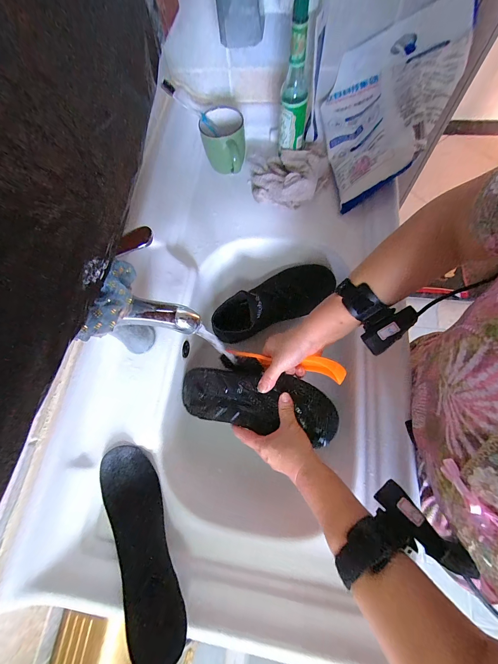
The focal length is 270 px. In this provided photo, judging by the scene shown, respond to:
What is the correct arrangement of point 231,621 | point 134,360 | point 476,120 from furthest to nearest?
point 476,120
point 134,360
point 231,621

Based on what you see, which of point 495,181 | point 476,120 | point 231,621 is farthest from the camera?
point 476,120

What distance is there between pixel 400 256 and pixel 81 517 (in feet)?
1.697

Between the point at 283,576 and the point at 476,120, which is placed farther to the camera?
the point at 476,120

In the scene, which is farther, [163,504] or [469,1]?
[469,1]

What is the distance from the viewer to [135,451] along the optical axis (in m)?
0.389

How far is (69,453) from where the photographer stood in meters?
0.366

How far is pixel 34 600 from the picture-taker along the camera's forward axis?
30.9 cm

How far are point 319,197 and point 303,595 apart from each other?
62.2 centimetres

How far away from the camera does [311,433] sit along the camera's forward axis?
394 mm

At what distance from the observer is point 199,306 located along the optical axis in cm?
55.2

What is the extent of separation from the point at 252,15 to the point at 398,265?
41.6 centimetres

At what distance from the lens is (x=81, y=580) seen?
0.327 m

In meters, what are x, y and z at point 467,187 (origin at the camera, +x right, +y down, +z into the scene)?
(0.220, -0.146, 0.275)

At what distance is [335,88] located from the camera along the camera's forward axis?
22.76 inches

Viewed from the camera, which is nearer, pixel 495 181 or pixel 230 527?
pixel 495 181

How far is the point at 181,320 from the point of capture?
31.4cm

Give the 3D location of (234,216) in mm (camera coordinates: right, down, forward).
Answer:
(-31, -239, 563)

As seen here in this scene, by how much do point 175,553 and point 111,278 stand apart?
345 millimetres

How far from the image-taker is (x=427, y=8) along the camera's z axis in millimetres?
451

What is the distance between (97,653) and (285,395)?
1.558 ft

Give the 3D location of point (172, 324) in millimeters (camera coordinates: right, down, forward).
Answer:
(-88, -9, 312)

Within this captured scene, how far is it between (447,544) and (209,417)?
31.2cm
